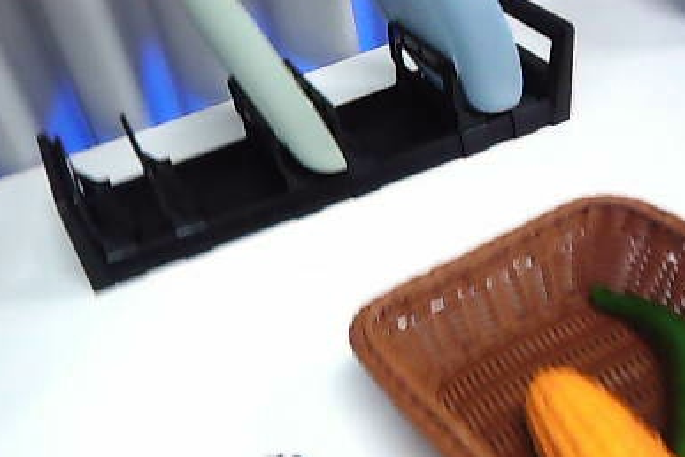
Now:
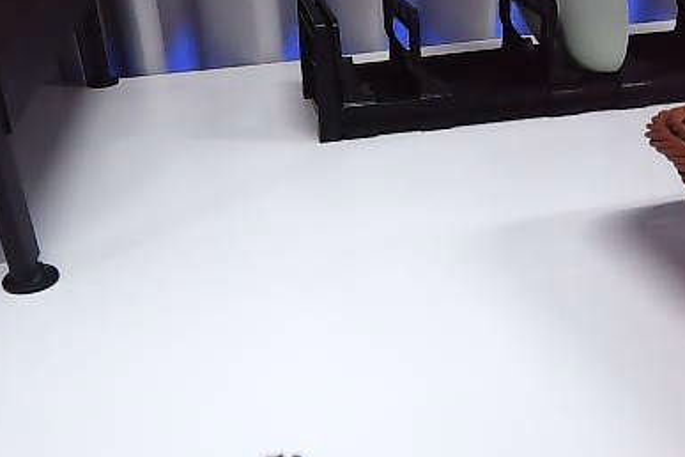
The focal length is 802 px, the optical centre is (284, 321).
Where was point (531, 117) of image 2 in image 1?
[280, 221]
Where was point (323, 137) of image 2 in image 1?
[94, 284]
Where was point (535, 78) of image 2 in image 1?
[276, 185]
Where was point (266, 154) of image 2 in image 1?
[45, 319]
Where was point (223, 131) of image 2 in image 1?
[0, 289]
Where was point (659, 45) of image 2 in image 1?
[383, 108]
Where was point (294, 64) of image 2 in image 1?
hidden
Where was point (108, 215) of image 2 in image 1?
out of view
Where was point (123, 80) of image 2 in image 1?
out of view
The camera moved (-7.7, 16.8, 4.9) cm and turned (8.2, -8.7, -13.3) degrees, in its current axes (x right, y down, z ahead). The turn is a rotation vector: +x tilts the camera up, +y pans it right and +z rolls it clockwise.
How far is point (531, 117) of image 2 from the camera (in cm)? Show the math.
Same point in image 1: (280, 221)
Lens distortion: small
Corrected for the turn = (280, 221) rotated by (-8.2, 8.7, 13.3) degrees = (411, 351)
Parallax in y = 351 - 117 = 234 px
Pixels from centre = 351 - 321 = 30 px
Depth = (focal length × move down - pixels from centre × move ahead) / parallax = (802 × 16.8 - 30 × 4.9) / 234 = (13473.6 - 147) / 234 = 13326.6 / 234 = 57.0 cm
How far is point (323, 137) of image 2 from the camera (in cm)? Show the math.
Same point in image 1: (94, 284)
Lens distortion: small
Corrected for the turn = (94, 284) rotated by (-8.2, 8.7, 13.3) degrees = (218, 370)
Parallax in y = 370 - 137 = 233 px
Pixels from centre = 370 - 321 = 49 px
Depth = (focal length × move down - pixels from centre × move ahead) / parallax = (802 × 16.8 - 49 × 4.9) / 233 = (13473.6 - 240.1) / 233 = 13233.5 / 233 = 56.8 cm
